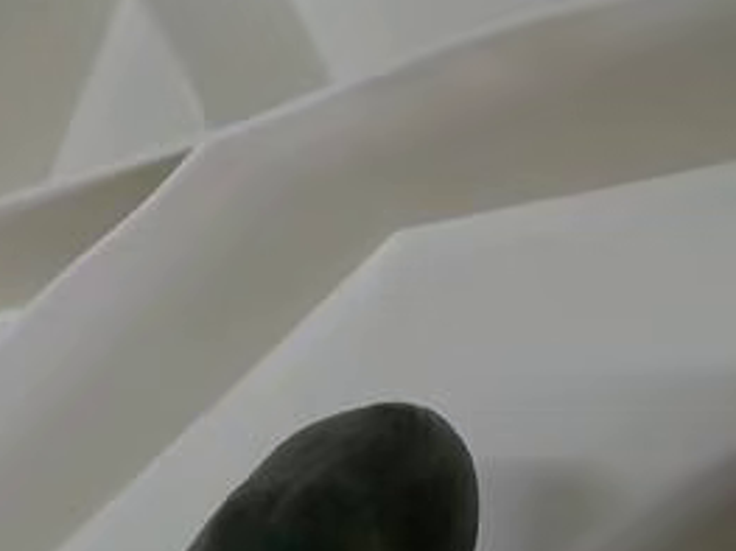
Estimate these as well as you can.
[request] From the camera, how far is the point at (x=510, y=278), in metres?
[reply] 0.135 metres
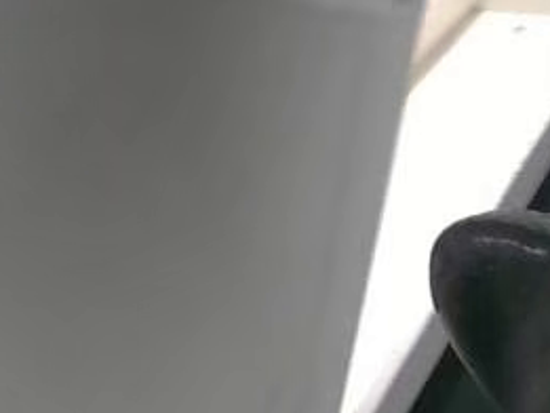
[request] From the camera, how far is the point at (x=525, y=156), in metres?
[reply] 0.224 metres
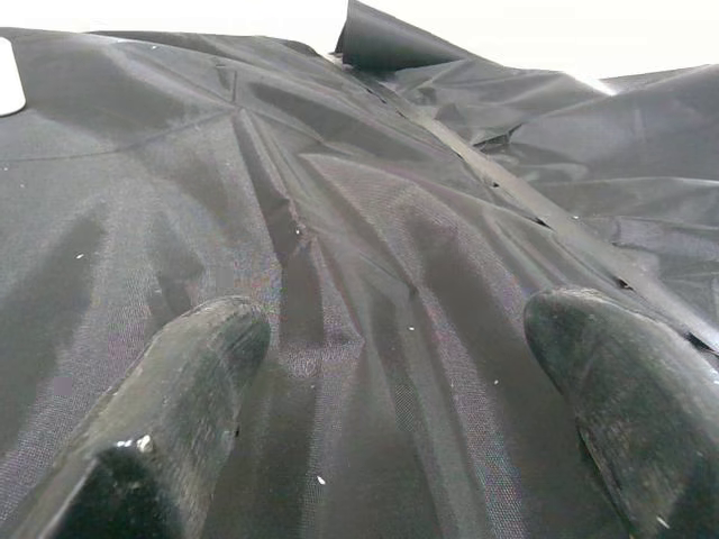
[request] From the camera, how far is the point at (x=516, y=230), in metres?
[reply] 0.164 metres
